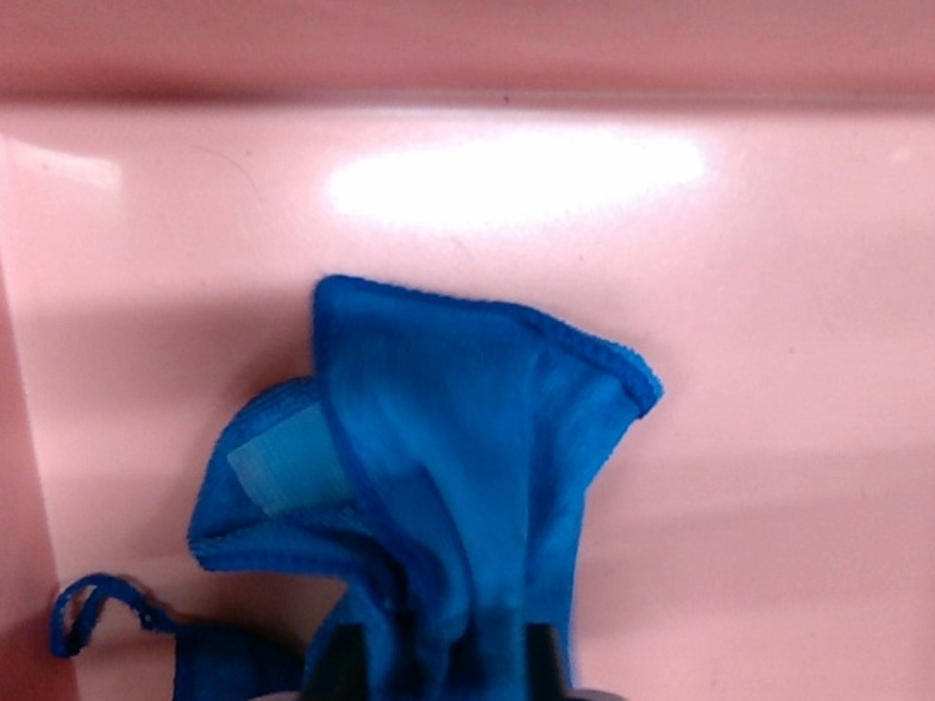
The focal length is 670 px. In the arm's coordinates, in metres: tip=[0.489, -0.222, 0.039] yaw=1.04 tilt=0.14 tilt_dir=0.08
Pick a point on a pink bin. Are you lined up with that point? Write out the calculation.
Pink bin: at (777, 194)
Where the gripper would land: (442, 645)
Gap right in the picture ≈ 0.097 m
Gap up in the picture ≈ 0.113 m
Picture right, in the arm's axes = (cos(yaw), sin(yaw)) = (cos(1.04), sin(1.04)) = (0.506, 0.862)
Picture up, in the arm's axes = (-sin(yaw), cos(yaw)) = (-0.862, 0.506)
Move = gap right × picture right + gap up × picture up = 0.097 × (0.506, 0.862) + 0.113 × (-0.862, 0.506) = (-0.048, 0.141) m
New position = tip + move = (0.489, -0.222) + (-0.048, 0.141) = (0.441, -0.081) m
Length of the move = √((-0.048)² + 0.141²) = 0.149 m
Lined up (within 0.02 m)? 0.149 ≥ 0.02, so no
